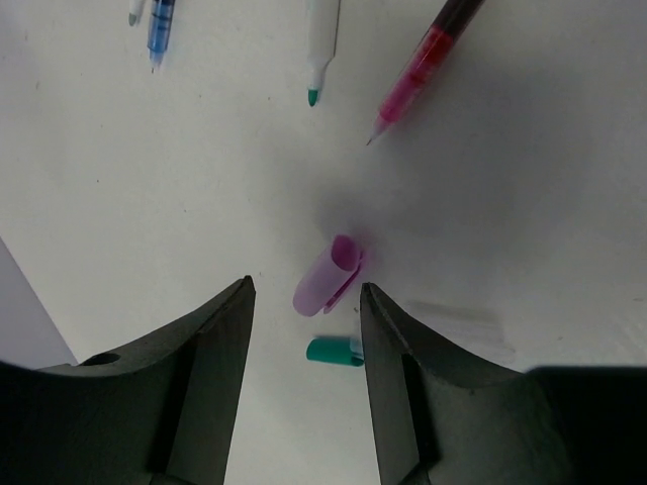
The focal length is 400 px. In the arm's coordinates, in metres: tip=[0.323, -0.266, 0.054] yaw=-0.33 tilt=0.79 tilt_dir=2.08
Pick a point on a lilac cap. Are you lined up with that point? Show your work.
Lilac cap: pixel (329, 278)
Where the gripper would land if it went straight down: (350, 265)
Error right in the image ≈ -0.008 m
Error up in the image ≈ -0.007 m
Image right, in the arm's axes = (cos(yaw), sin(yaw)) = (cos(-0.33), sin(-0.33)) = (0.946, -0.324)
Image up, in the arm's axes = (-sin(yaw), cos(yaw)) = (0.324, 0.946)
Move = error right × image right + error up × image up = -0.008 × (0.946, -0.324) + (-0.007) × (0.324, 0.946) = (-0.010, -0.004) m
Target = tip + move = (0.323, -0.266) + (-0.010, -0.004) = (0.313, -0.270) m
Distance to move = √((-0.010)² + (-0.004)²) = 0.011 m
Lined up (within 0.02 m)? 0.011 < 0.02, so yes
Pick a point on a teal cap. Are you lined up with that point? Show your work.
Teal cap: pixel (325, 349)
Where the gripper would land if it went straight down: (350, 265)
Error right in the image ≈ -0.019 m
Error up in the image ≈ -0.056 m
Image right, in the arm's axes = (cos(yaw), sin(yaw)) = (cos(-0.33), sin(-0.33)) = (0.946, -0.324)
Image up, in the arm's axes = (-sin(yaw), cos(yaw)) = (0.324, 0.946)
Move = error right × image right + error up × image up = -0.019 × (0.946, -0.324) + (-0.056) × (0.324, 0.946) = (-0.036, -0.047) m
Target = tip + move = (0.323, -0.266) + (-0.036, -0.047) = (0.287, -0.313) m
Distance to move = √((-0.036)² + (-0.047)²) = 0.059 m
Lined up (within 0.02 m)? 0.059 ≥ 0.02, so no
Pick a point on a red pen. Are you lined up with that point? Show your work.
Red pen: pixel (459, 17)
Where the gripper would land if it went straight down: (350, 265)
Error right in the image ≈ 0.031 m
Error up in the image ≈ 0.093 m
Image right, in the arm's axes = (cos(yaw), sin(yaw)) = (cos(-0.33), sin(-0.33)) = (0.946, -0.324)
Image up, in the arm's axes = (-sin(yaw), cos(yaw)) = (0.324, 0.946)
Move = error right × image right + error up × image up = 0.031 × (0.946, -0.324) + 0.093 × (0.324, 0.946) = (0.059, 0.078) m
Target = tip + move = (0.323, -0.266) + (0.059, 0.078) = (0.382, -0.188) m
Distance to move = √(0.059² + 0.078²) = 0.098 m
Lined up (within 0.02 m)? 0.098 ≥ 0.02, so no
